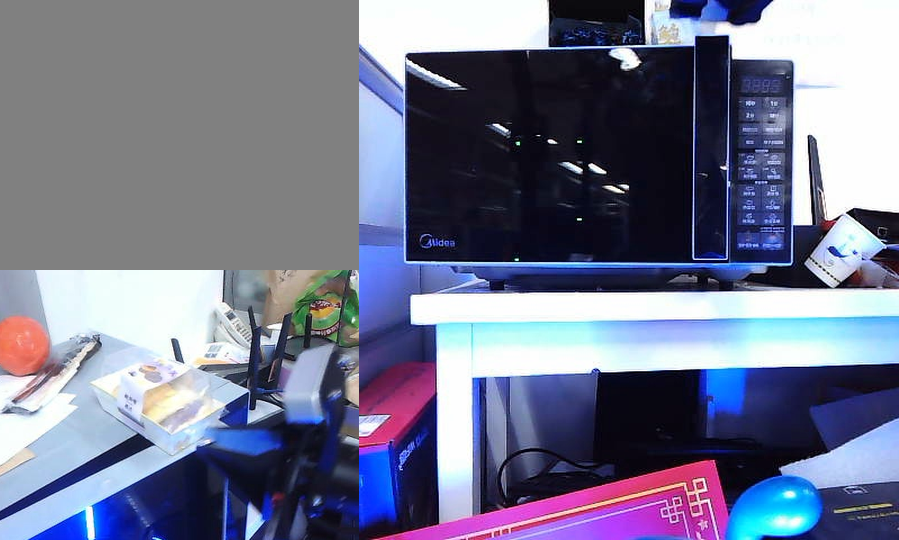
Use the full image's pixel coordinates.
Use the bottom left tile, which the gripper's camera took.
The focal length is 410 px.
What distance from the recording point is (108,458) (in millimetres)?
410

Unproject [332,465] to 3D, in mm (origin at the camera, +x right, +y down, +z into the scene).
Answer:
(114, 46, 316)

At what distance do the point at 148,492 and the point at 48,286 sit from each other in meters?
0.52

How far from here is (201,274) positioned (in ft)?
3.68

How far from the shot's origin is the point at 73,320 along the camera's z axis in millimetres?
823

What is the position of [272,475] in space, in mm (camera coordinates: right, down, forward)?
(73, 55, 326)

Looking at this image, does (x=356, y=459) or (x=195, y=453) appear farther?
(x=195, y=453)

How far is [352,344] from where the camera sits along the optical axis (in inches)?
41.90

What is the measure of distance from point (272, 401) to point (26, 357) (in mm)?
548

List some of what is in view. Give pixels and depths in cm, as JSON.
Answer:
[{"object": "orange ball", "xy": [19, 345], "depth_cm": 51.4}]

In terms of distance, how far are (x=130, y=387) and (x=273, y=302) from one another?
2.870 feet

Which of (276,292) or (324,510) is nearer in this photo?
(324,510)

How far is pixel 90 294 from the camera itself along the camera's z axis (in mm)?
838

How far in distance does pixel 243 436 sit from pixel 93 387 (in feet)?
0.60

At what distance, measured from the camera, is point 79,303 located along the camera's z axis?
0.82 meters

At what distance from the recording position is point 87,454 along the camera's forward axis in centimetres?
39.9

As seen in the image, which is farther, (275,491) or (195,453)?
(195,453)

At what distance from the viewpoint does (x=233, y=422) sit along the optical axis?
50.6cm
